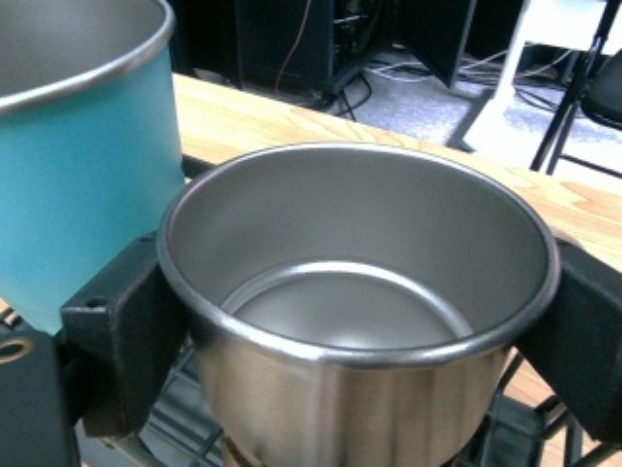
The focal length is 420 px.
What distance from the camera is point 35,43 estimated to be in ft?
0.44

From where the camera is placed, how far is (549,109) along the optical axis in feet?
5.26

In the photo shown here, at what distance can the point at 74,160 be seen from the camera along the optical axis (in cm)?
9.2

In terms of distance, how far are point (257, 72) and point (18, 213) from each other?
61.79 inches

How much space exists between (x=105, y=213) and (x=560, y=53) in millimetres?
2035

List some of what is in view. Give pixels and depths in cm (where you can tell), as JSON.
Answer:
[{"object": "teal metal cup", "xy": [37, 183], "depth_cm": 9.0}, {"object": "round steel cup", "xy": [358, 292]}]

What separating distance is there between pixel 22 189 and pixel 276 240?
63 mm

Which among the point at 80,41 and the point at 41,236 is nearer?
the point at 41,236

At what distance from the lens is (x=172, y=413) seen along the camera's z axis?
16.8cm

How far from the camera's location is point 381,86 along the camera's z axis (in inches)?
70.26

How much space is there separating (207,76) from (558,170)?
122.3cm

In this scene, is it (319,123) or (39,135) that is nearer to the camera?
(39,135)

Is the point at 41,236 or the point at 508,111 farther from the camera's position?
the point at 508,111

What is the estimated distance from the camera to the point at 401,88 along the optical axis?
5.791 feet

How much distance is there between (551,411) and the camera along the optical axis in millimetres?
151

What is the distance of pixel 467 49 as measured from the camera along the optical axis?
1.88 m

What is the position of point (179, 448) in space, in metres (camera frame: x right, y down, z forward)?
(-0.050, 0.082, 0.159)

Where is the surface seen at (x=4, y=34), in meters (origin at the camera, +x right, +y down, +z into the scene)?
(-0.096, -0.063, 0.129)
